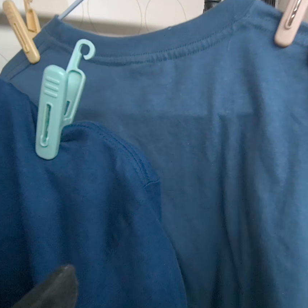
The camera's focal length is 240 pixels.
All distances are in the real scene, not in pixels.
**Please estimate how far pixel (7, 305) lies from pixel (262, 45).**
Approx. 26.1 cm

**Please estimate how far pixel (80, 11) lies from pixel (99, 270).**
Approx. 41.9 cm

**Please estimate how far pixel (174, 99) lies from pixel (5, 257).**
Approx. 15.8 cm

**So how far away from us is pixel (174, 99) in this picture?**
Approx. 18.2 cm

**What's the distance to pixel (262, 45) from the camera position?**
Approx. 16.4 cm

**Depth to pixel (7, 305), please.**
Approx. 20.7 cm

